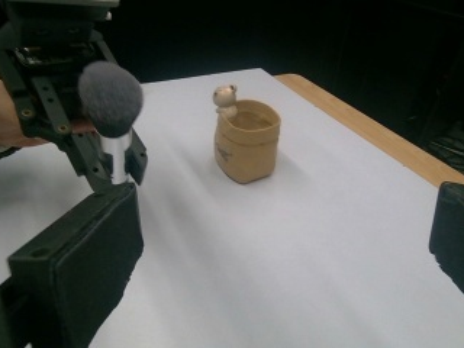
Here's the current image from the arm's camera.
The estimated width of the cup is 3.0 inches.
